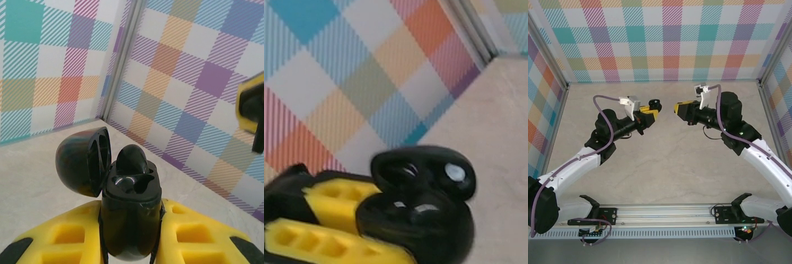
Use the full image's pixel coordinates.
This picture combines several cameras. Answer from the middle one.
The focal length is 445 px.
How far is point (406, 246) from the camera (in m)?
0.168
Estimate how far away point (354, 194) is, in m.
0.205
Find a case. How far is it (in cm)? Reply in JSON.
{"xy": [421, 227], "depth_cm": 16.5}
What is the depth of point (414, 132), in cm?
88.3
